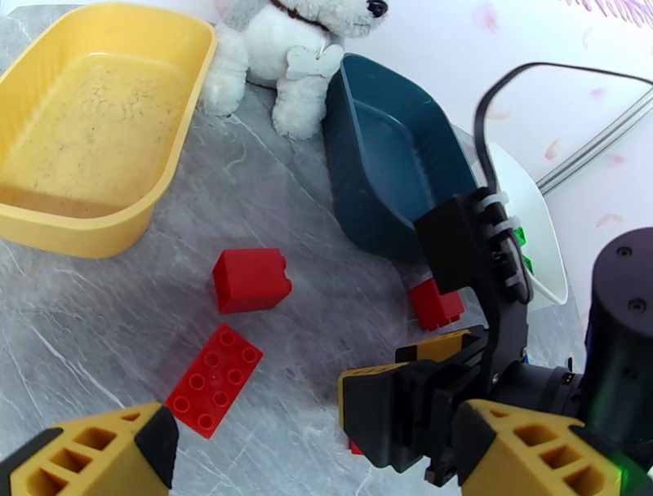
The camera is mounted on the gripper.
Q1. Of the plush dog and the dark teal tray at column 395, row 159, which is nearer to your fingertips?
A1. The plush dog

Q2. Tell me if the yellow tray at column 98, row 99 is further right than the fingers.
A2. No

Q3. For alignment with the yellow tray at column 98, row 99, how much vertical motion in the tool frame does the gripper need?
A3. Up 101 mm

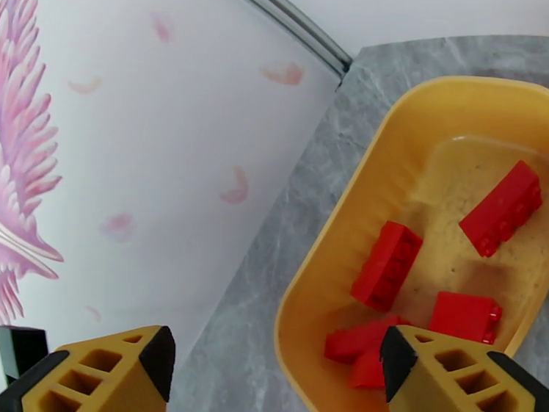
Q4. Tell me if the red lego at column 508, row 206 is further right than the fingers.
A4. Yes

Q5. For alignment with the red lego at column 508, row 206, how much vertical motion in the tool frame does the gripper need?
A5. Up 8 mm

